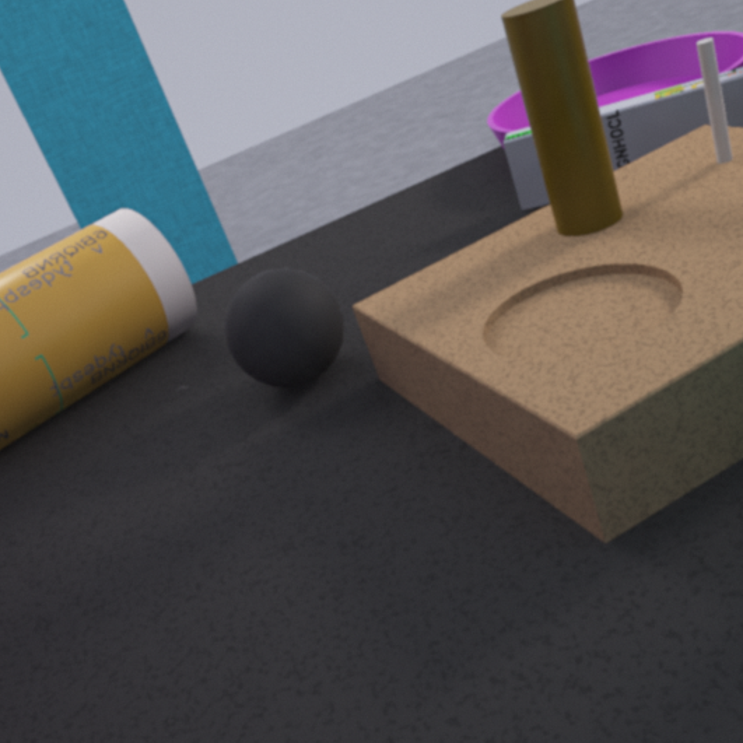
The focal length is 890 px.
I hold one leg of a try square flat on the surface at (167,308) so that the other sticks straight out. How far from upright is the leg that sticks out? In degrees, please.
72°.
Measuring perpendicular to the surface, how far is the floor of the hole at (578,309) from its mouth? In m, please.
0.003m.
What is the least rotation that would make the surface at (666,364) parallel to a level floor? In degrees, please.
0°.
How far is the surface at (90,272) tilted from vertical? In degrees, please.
39°.
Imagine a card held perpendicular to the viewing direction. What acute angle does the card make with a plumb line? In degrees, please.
26°.
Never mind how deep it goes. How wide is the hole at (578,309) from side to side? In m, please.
0.049m.
